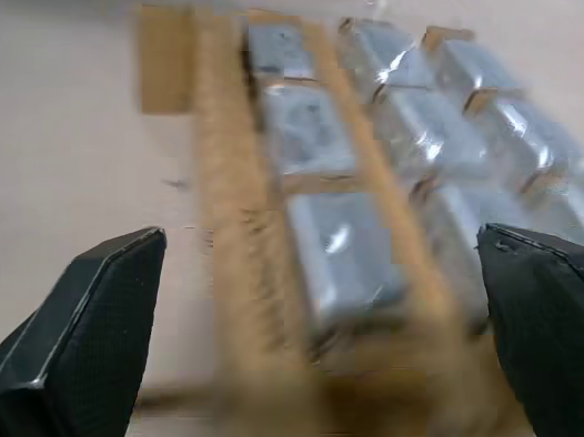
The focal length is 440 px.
In this image, the spot at (573, 141) is behind the cameras at (340, 245) by roughly five centimetres.
In this image, the spot at (263, 70) is behind the spot at (326, 206) by roughly four centimetres.
In this image, the spot at (536, 153) is behind the spot at (71, 318) by roughly ten centimetres.
In this image, the spot at (291, 60) is behind the spot at (306, 395) by roughly seven centimetres.
